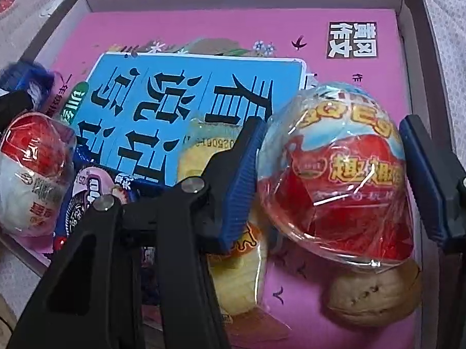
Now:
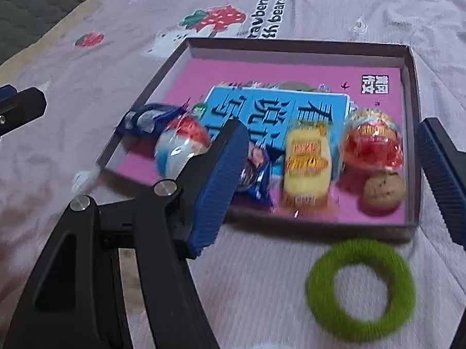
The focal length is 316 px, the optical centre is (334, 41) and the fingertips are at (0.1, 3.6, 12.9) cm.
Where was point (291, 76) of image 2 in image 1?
[212, 29]
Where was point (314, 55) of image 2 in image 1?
out of view
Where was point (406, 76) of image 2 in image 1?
[407, 22]
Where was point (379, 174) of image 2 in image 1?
[363, 272]
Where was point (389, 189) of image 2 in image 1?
[385, 302]
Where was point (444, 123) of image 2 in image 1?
out of view
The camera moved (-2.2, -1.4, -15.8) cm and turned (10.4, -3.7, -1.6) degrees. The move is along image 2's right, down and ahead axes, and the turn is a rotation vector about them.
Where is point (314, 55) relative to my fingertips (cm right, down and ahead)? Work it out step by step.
In image 1: out of view, so can't triangulate
Estimated depth ≈ 39.2 cm
Right of the camera = (x - centre x) * depth / focal length = (314 - 334) * 39.2 / 316 = -2.5 cm
Down from the camera = (y - centre y) * depth / focal length = (55 - 41) * 39.2 / 316 = 1.7 cm
Offset = (right, down, depth) - fingertips = (-2.5, 1.7, 39.2) - (0.1, 3.6, 12.9) = (-2.6, -1.9, 26.3) cm
Between the fingers? no
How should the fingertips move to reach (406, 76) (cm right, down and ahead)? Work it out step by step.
In image 1: (407, 22)
Lens distortion: small
Corrected for the turn = (407, 22) rotated by (-10.4, 3.7, 1.6) degrees = (429, 82)
Parallax in x = 429 - 406 = 23 px
Pixels from centre = 429 - 334 = 95 px
Depth = (focal length * move right - pixels from centre * move ahead) / parallax = (316 * (-2.2) - 95 * (-15.8)) / 23 = (-695.2 - (-1501)) / 23 = 805.8 / 23 = 35.0 cm
Right of the camera = (x - centre x) * depth / focal length = (406 - 334) * 35.0 / 316 = 8.0 cm
Down from the camera = (y - centre y) * depth / focal length = (76 - 41) * 35.0 / 316 = 3.9 cm
Offset = (right, down, depth) - fingertips = (8.0, 3.9, 35.0) - (0.1, 3.6, 12.9) = (7.9, 0.3, 22.1) cm
Between the fingers? no
